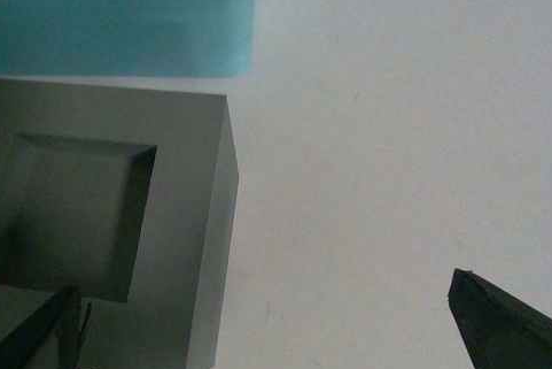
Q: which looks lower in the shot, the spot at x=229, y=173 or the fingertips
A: The fingertips.
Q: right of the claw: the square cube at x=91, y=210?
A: Nope.
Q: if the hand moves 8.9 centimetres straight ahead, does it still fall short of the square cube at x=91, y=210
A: Nope.
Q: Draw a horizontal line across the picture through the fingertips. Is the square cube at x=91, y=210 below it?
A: Nope.
